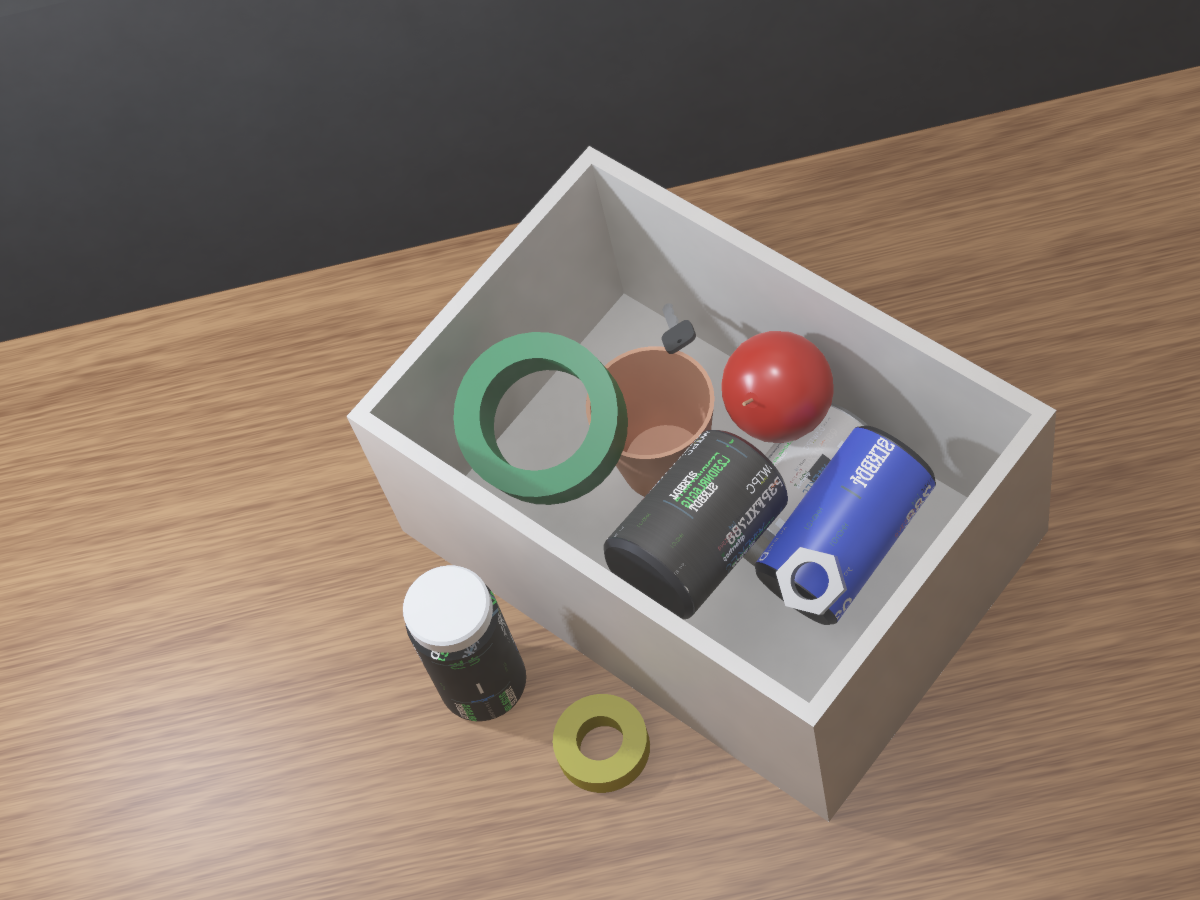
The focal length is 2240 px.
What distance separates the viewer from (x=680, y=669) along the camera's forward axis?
1.423 metres

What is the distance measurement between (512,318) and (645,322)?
0.472 feet

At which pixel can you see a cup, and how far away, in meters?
(659,411), 1.618 meters

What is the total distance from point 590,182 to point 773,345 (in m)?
0.183

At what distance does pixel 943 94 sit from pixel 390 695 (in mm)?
815

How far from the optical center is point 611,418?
4.866 feet

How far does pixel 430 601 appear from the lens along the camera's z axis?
144.8 centimetres

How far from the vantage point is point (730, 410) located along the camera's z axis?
151.2cm

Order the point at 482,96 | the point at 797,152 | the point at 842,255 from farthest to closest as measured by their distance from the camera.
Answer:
the point at 797,152
the point at 482,96
the point at 842,255

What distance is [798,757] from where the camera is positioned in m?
1.402

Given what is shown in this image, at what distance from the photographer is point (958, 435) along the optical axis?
1502 millimetres

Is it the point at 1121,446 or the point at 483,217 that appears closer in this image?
the point at 1121,446

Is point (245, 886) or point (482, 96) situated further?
point (482, 96)

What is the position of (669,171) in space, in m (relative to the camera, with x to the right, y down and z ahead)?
(0.064, -0.256, 2.053)

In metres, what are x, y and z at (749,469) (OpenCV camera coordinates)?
(0.097, 0.013, 1.445)

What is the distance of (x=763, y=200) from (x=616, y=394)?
0.301 m

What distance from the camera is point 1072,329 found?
1.627 meters

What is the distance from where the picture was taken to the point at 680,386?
62.49 inches
